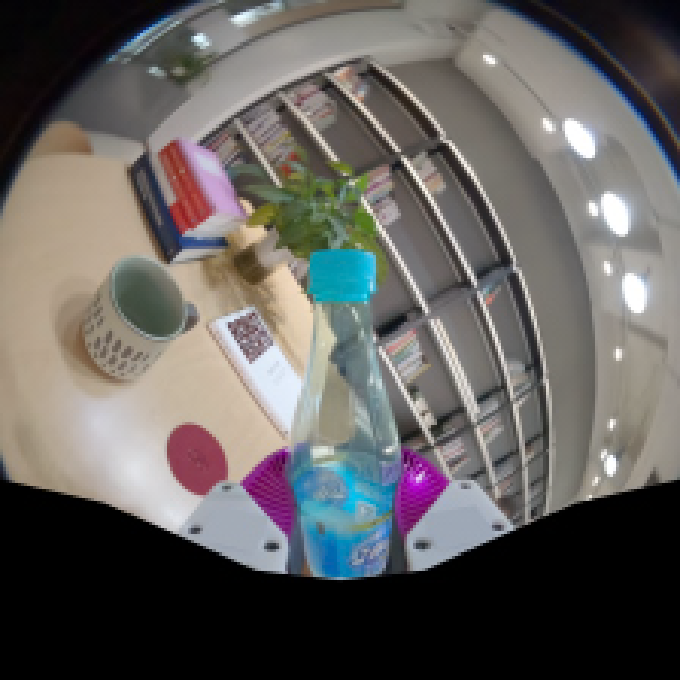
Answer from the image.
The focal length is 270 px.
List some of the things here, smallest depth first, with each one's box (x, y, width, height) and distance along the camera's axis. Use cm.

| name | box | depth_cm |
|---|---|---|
| patterned ceramic mug | [82, 255, 115, 124] | 23.3 |
| dark red round coaster | [167, 425, 61, 70] | 24.9 |
| red book | [158, 146, 42, 82] | 30.0 |
| red book | [167, 140, 45, 82] | 31.7 |
| dark blue book | [131, 155, 97, 109] | 33.6 |
| green potted plant | [231, 146, 158, 139] | 46.4 |
| metal bookshelf | [243, 58, 313, 467] | 194.1 |

